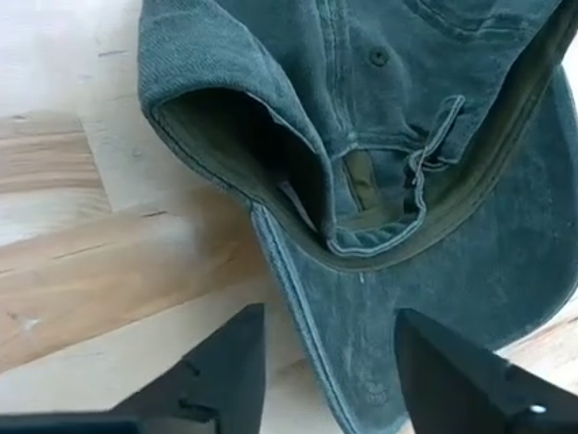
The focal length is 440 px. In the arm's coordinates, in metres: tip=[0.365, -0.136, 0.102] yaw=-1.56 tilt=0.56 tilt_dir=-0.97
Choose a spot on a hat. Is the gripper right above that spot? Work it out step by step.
Hat: pixel (371, 114)
Spot straight below the gripper: (212, 279)
Gap right in the picture: about 0.074 m
Gap up in the picture: about 0.079 m
Picture right, in the arm's axes = (cos(yaw), sin(yaw)) = (cos(-1.56), sin(-1.56)) = (0.011, -1.000)
Picture up, in the arm's axes = (-sin(yaw), cos(yaw)) = (1.000, 0.011)
Move = gap right * picture right + gap up * picture up = 0.074 * (0.011, -1.000) + 0.079 * (1.000, 0.011) = (0.080, -0.073) m
Goal = tip + move = (0.365, -0.136) + (0.080, -0.073) = (0.445, -0.209) m
Distance to move = sqrt(0.080^2 + (-0.073)^2) = 0.108 m
Lined up (within 0.02 m)? 0.108 >= 0.02, so no
